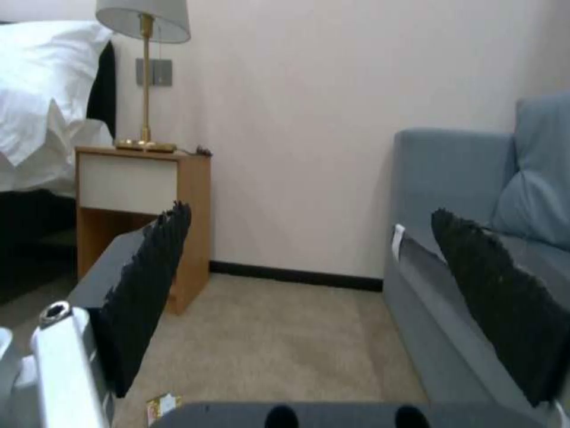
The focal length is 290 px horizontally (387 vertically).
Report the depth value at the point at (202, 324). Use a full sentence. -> The camera's distance to the point at (202, 324) comes out to 1.03 meters.
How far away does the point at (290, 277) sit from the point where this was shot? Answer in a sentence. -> The distance from the camera to the point at (290, 277) is 1.41 meters.
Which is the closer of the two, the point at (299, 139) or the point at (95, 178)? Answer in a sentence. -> Of the point at (299, 139) and the point at (95, 178), the one in front from the camera's view is the point at (95, 178).
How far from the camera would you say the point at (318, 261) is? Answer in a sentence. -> From where the picture was taken, the point at (318, 261) is about 1.39 meters away.
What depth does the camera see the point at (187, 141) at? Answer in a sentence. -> Relative to the camera, the point at (187, 141) sits at a depth of 1.40 meters.
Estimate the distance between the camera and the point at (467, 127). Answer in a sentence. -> The range from the camera to the point at (467, 127) is 1.28 meters.
